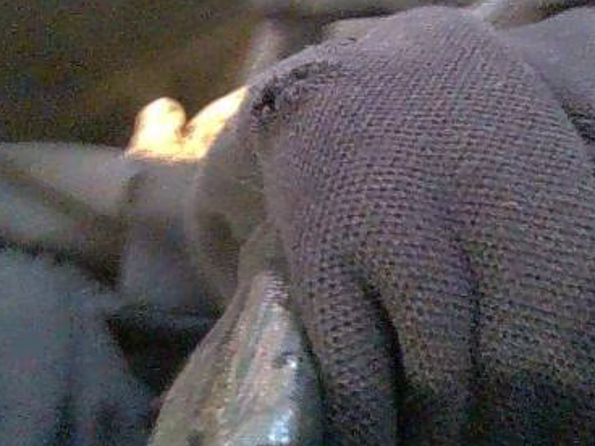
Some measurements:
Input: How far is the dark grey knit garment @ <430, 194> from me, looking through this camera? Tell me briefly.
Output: Around 2.6 inches.
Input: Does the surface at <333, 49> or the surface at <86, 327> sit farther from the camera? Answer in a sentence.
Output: The surface at <86, 327>, it's more distant.
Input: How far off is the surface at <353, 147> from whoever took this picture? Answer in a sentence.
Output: The camera is 2.8 inches from the surface at <353, 147>.
